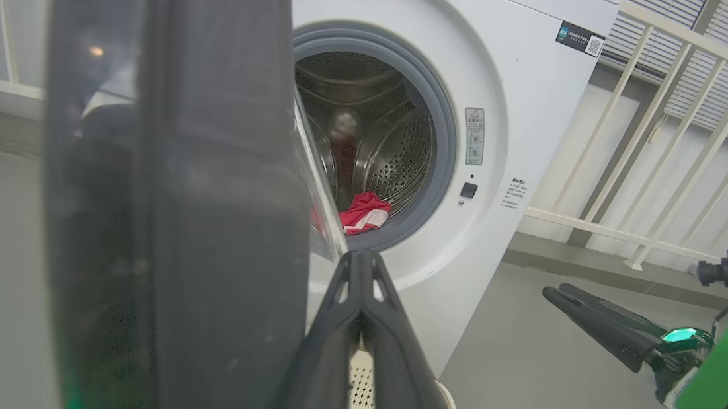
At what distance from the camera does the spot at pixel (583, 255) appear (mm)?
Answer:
1408 mm
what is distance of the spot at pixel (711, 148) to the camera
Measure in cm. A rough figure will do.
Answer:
112 cm
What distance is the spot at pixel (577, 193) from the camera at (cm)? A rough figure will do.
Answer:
142 cm
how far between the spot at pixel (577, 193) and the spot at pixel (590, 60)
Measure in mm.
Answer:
1223 mm
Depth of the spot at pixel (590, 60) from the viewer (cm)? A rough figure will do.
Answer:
40 cm
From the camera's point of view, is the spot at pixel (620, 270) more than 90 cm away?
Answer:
yes
